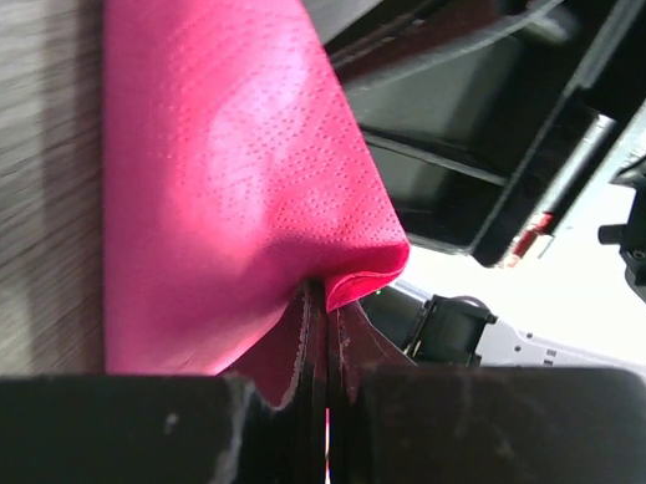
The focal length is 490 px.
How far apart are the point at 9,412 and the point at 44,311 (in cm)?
8.0

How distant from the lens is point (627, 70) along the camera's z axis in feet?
0.395

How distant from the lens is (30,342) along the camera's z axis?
0.103 meters

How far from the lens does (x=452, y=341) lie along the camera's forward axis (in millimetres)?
491

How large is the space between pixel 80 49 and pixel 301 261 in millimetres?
59

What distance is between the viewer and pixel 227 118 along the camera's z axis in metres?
0.092

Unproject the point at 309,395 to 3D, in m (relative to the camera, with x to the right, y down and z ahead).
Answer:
(-0.002, 0.022, 0.071)

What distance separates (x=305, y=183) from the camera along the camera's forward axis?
102 millimetres

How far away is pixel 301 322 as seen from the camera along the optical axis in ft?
0.350

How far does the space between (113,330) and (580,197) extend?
12.5 centimetres

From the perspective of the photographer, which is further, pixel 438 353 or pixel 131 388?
pixel 438 353

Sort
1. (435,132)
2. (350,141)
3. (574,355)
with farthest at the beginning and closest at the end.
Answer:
(574,355)
(435,132)
(350,141)

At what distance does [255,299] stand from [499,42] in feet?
0.282

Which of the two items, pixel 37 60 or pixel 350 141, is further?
pixel 350 141

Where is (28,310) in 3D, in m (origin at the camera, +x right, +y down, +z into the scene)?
(-0.059, 0.014, 0.099)

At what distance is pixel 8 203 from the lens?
0.083 m

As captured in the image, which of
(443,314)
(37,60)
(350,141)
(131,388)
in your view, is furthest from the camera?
(443,314)

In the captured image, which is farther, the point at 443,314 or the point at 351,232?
the point at 443,314

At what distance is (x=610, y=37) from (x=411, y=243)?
0.070m

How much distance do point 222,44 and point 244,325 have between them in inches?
2.51

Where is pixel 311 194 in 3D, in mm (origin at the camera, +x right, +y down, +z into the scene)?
(-2, -10, 103)

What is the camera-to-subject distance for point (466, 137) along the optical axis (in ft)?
0.435

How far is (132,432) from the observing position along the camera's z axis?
3.2 cm
